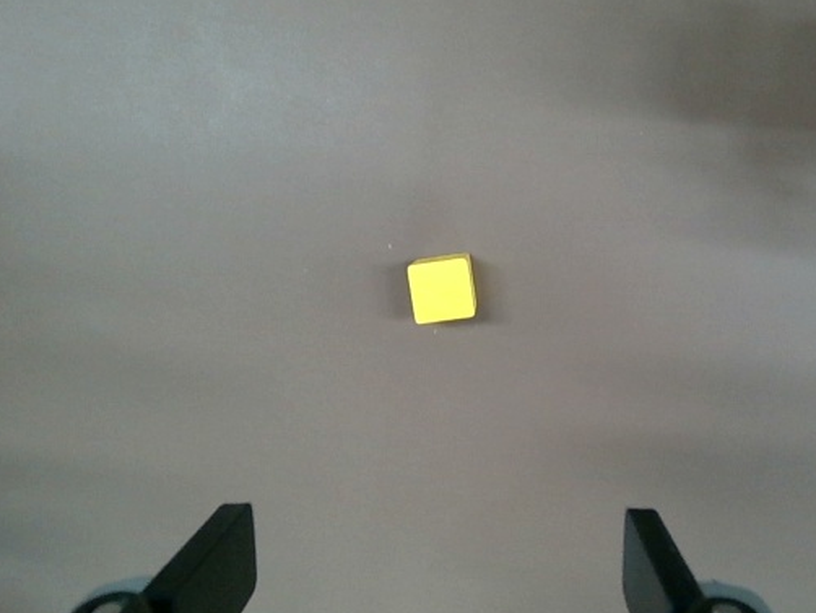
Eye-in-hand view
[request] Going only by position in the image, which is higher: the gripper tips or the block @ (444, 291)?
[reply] the block @ (444, 291)
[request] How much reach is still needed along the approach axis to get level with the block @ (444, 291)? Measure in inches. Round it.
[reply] 14
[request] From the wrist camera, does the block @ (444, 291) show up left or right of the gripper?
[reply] left
